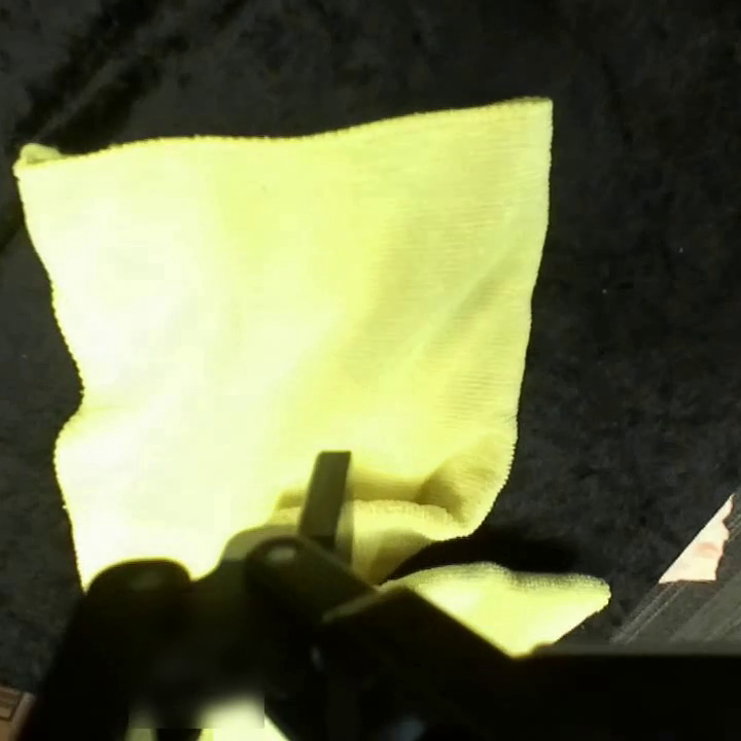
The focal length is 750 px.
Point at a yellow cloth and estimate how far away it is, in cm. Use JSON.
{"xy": [289, 310], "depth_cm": 21.6}
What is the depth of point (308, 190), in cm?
19.5
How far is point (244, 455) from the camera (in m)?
0.24
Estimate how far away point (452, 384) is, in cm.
23.5
